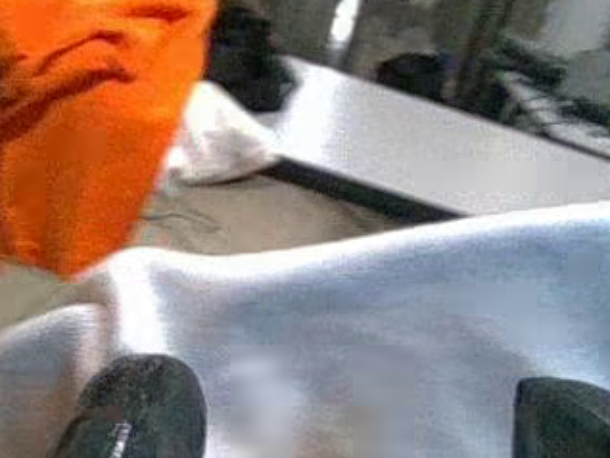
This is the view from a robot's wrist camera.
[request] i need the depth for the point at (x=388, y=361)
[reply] 12.2cm
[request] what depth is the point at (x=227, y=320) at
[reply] 11.8cm
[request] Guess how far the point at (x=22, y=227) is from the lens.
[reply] 74.7cm
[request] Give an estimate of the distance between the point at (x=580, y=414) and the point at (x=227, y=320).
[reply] 5.5cm
